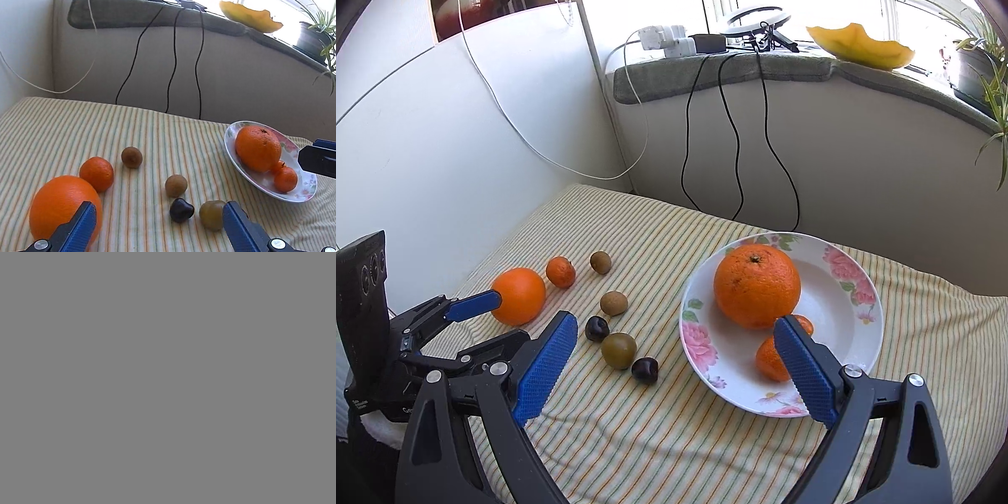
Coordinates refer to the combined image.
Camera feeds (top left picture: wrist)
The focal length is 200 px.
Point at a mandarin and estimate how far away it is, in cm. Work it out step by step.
Pixel: (97, 173)
Endpoints: (85, 161), (112, 185)
Apparent size = sqrt((112 - 85)^2 + (185 - 161)^2) = 36 px
True size: about 3.7 cm
Depth = focal length * true size / apparent size = 200 * 3.7 / 36 = 20.6 cm
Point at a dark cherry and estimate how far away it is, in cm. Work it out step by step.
Pixel: (181, 210)
Endpoints: (173, 221), (187, 202)
Apparent size = sqrt((187 - 173)^2 + (221 - 202)^2) = 24 px
True size: about 2.5 cm
Depth = focal length * true size / apparent size = 200 * 2.5 / 24 = 20.8 cm
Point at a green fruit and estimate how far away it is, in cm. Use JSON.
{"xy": [212, 215], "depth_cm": 19.4}
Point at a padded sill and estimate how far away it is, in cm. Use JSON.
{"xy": [196, 16], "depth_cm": 37.1}
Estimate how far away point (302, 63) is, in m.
0.42
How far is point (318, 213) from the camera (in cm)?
23.7
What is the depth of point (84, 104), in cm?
33.5
